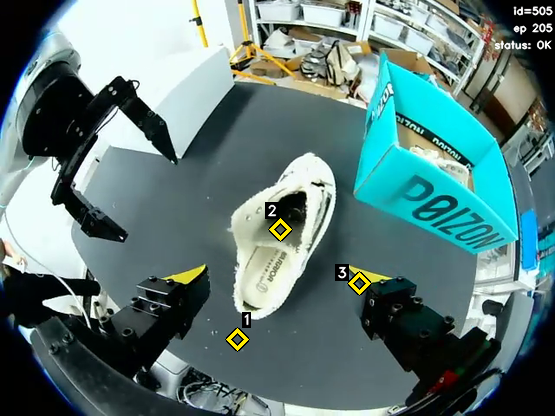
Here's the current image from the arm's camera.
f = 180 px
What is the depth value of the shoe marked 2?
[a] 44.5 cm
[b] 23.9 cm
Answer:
b
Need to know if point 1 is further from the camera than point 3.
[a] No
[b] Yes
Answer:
b
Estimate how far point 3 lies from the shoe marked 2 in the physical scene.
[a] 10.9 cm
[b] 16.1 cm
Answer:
b
